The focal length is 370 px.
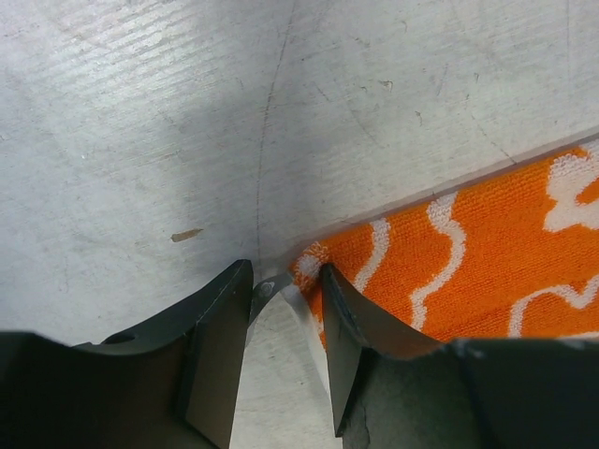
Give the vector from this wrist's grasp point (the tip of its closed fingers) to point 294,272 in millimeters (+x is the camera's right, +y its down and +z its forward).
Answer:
(4, 1, 1)

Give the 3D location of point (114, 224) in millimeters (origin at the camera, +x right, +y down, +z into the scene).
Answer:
(-68, -1, 135)

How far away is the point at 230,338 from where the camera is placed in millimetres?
109

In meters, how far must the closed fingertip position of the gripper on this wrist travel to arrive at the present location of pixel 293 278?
0.004

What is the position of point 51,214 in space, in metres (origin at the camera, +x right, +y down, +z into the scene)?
(-0.088, -0.005, 0.130)

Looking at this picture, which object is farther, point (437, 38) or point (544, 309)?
point (544, 309)

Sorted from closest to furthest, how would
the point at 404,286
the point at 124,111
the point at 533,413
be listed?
1. the point at 533,413
2. the point at 124,111
3. the point at 404,286

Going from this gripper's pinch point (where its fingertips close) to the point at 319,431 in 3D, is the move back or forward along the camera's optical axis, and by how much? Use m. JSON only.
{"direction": "forward", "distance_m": 0.064}

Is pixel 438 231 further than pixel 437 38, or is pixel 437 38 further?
pixel 438 231

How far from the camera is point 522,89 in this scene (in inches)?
5.19

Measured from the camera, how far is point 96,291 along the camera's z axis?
148 mm

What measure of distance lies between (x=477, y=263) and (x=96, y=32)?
6.48 inches

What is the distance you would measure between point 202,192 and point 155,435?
0.088 metres

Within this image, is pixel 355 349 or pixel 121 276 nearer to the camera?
pixel 355 349

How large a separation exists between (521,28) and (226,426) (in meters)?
0.157

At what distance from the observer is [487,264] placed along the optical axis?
6.35 inches

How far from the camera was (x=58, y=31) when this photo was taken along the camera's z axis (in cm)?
10.5

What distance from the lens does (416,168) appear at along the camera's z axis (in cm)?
14.1

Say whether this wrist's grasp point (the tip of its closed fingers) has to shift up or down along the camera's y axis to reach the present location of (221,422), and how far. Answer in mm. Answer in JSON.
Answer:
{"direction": "down", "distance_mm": 35}

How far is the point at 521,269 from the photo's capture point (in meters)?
0.166

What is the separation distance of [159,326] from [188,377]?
0.66 inches

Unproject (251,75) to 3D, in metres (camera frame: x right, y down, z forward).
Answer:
(-0.015, -0.049, 0.117)

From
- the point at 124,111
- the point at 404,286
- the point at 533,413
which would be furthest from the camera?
the point at 404,286

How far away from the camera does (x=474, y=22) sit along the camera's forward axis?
11.9cm

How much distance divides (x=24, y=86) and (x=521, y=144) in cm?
17.3

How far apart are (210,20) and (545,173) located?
136 mm

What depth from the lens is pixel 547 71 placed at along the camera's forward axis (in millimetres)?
130
